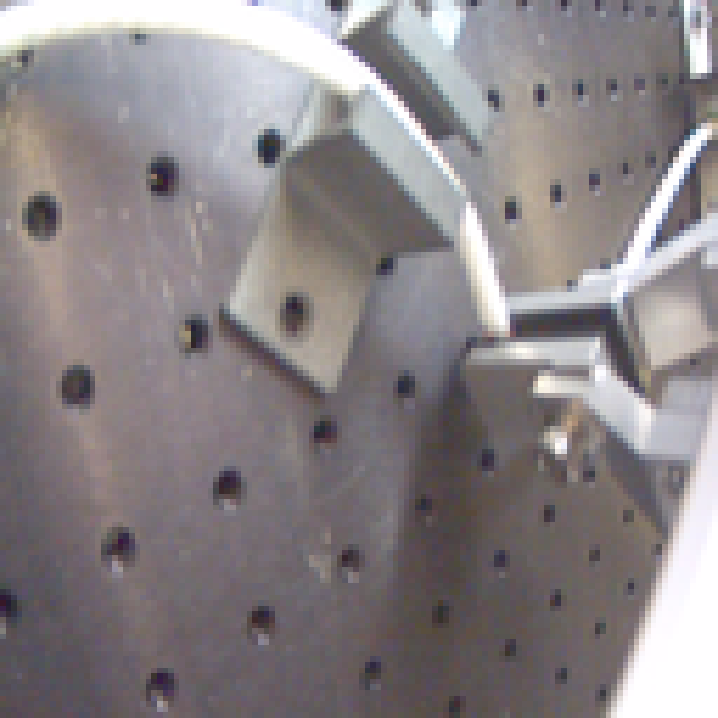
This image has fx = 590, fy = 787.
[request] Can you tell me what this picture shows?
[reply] It's a slightly blurry close-up of a dark metal surface dotted with round holes, with several angular grey metal pieces on it and a curved white strip arching across the top.
[request] Camera-wise, the surface at column 507, row 81 or the surface at column 255, row 182, which is closer?
[reply] the surface at column 255, row 182
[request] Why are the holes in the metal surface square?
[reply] They're round, not square.
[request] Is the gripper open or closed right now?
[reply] I can't tell, because no gripper jaws can be clearly made out in this view.
[request] Tell me the distance between the camera and the fixture @ column 339, row 227.
[reply] approx. 13.2 centimetres
[request] What's the distance from my viewpoint to the surface at column 187, row 367?
[reply] approx. 11.5 centimetres
